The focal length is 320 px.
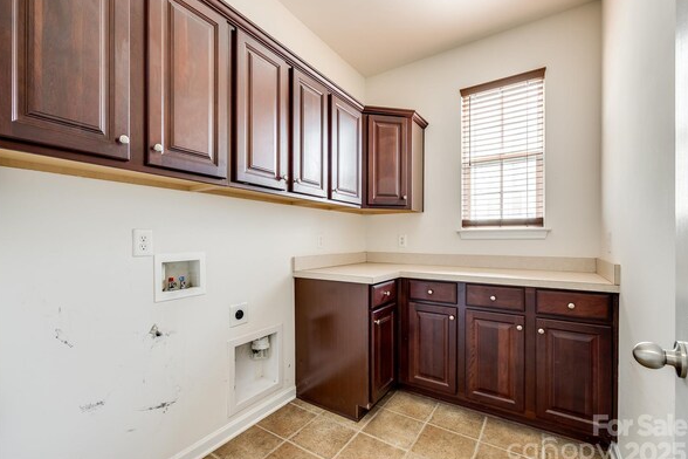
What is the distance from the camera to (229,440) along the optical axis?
1792mm

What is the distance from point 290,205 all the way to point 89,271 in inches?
50.2

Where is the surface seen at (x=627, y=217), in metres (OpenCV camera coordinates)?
(1.31, -0.06, 1.49)

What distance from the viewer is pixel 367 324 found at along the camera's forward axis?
2.00 meters

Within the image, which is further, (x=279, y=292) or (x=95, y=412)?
(x=279, y=292)

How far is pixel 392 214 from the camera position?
3.05 m

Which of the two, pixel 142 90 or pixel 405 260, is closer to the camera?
pixel 142 90

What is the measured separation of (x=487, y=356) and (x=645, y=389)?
880 millimetres

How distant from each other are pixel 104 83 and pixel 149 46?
0.24 m

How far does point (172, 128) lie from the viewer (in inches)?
49.7

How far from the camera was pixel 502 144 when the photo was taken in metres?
2.56

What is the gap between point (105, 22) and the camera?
1068 mm

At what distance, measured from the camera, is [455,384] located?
2.12 metres

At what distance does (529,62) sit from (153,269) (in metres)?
2.90

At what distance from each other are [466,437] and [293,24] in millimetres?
2979

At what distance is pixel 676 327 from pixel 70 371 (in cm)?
185

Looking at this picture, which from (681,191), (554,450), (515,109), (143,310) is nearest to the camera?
(681,191)

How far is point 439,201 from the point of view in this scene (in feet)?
9.18

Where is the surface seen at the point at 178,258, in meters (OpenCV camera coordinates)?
(-0.83, 0.14, 1.58)

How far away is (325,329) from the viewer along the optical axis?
2171 mm

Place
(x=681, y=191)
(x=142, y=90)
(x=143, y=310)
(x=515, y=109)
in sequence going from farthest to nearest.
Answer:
(x=515, y=109)
(x=143, y=310)
(x=142, y=90)
(x=681, y=191)

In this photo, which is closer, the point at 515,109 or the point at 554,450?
the point at 554,450

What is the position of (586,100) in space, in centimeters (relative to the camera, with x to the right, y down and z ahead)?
(170, -90, 226)
